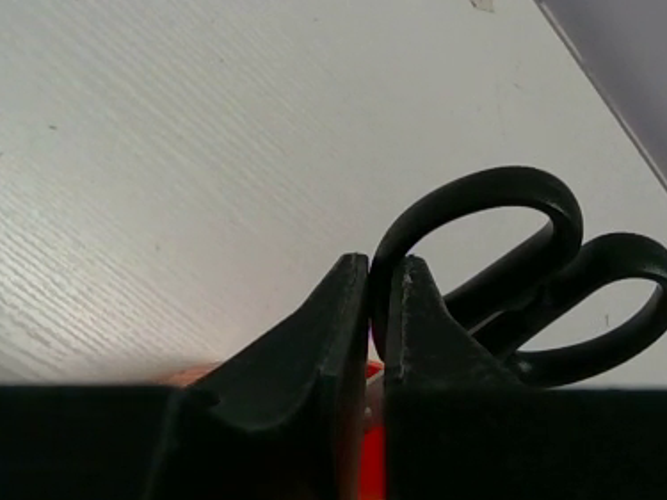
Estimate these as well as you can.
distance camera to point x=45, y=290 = 28.3 centimeters
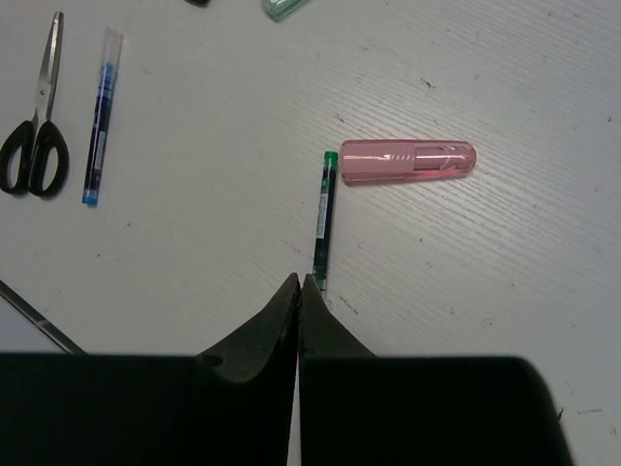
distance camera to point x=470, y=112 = 26.9 centimeters
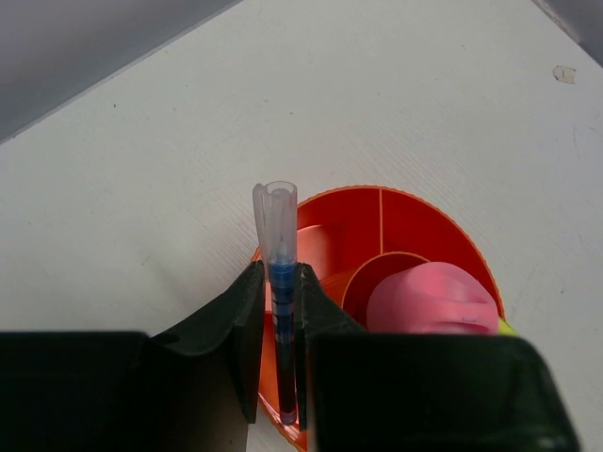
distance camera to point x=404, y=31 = 37.2 centimeters
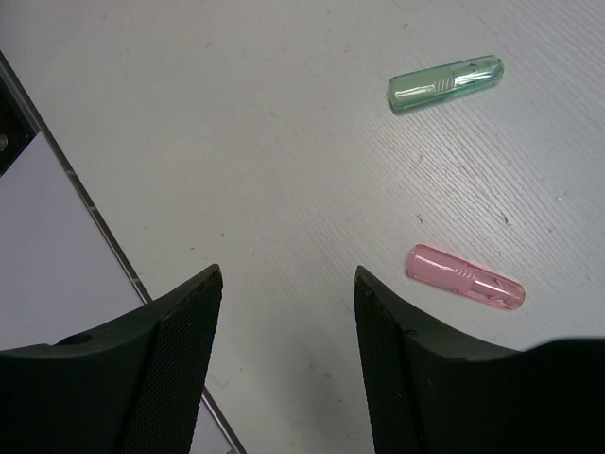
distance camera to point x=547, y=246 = 26.8 centimeters
